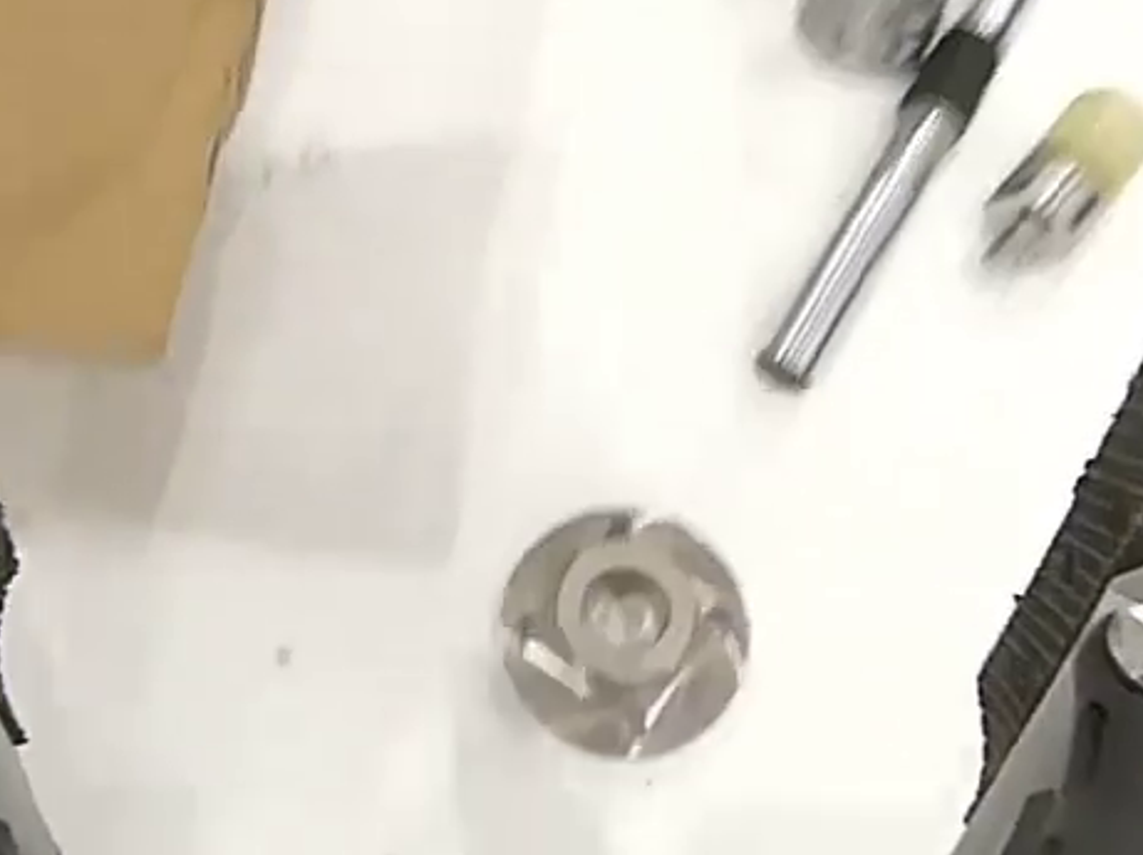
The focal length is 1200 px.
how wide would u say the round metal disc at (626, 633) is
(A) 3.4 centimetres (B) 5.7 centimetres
B
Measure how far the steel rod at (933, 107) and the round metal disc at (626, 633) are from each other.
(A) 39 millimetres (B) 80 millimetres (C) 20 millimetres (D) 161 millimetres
D
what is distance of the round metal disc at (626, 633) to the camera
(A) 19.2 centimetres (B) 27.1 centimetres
B
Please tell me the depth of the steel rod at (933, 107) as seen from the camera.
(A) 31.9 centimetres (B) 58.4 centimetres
A
